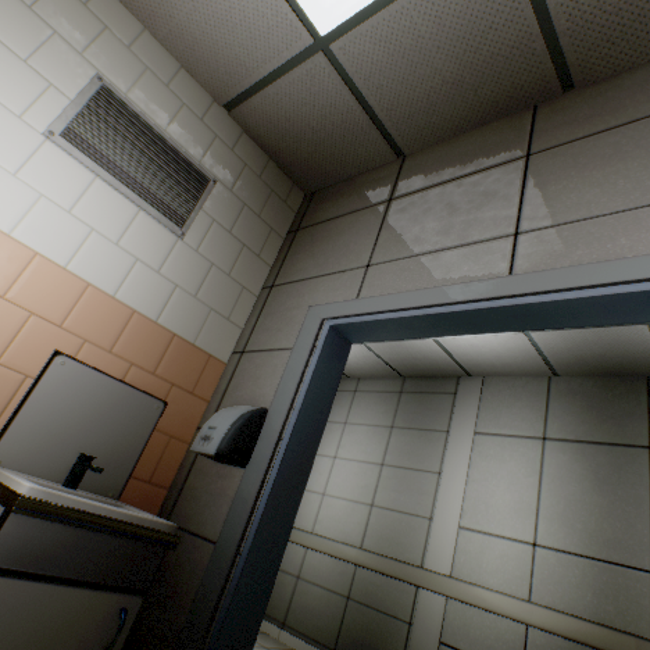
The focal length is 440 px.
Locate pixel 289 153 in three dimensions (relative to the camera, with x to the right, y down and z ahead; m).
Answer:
(-0.23, -1.19, 3.07)

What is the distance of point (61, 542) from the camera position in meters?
1.62

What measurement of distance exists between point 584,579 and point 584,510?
1.82ft

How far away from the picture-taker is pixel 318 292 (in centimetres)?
256

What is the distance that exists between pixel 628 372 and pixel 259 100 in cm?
405

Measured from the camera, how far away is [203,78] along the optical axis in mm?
2760

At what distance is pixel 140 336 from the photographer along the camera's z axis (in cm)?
245

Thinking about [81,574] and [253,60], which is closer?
[81,574]

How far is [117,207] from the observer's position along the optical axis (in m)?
2.41

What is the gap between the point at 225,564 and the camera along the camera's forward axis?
75.2 inches

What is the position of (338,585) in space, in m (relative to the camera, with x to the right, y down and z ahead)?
(0.17, 2.94, 5.11)

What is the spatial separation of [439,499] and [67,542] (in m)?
3.99

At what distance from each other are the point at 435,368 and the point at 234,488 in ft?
12.3

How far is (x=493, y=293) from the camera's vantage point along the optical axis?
5.62ft

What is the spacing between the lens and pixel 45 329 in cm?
215

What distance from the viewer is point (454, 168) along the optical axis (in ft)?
7.67

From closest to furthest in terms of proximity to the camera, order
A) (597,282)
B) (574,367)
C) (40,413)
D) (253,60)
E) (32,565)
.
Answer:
(597,282) → (32,565) → (40,413) → (253,60) → (574,367)

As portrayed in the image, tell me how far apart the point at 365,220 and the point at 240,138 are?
1.08m

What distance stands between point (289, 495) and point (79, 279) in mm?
1445

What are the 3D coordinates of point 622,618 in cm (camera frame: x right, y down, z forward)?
(233, 229, 334)

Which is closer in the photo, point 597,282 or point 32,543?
point 597,282

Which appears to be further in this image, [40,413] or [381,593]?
[381,593]

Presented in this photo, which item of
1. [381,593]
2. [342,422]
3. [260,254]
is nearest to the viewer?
[260,254]
